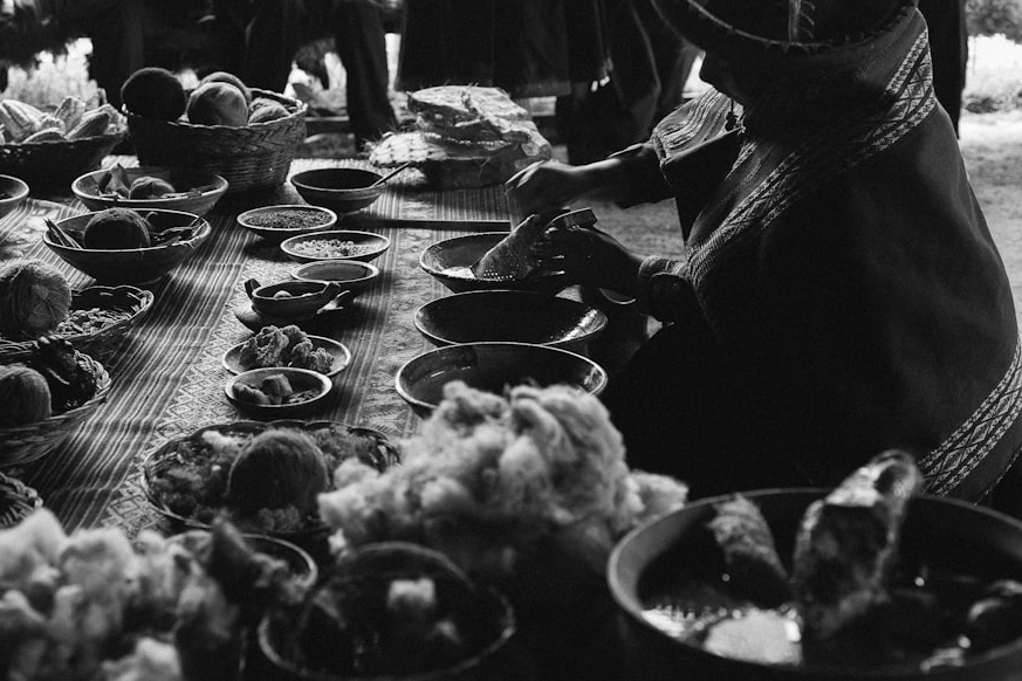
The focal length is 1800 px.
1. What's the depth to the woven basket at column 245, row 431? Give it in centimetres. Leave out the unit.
226.6
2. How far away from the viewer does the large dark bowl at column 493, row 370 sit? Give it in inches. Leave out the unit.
96.4
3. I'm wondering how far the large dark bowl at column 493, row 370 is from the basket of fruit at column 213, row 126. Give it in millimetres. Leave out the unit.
1190
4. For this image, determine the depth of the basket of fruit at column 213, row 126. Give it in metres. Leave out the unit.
3.440
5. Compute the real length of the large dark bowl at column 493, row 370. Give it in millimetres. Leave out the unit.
279
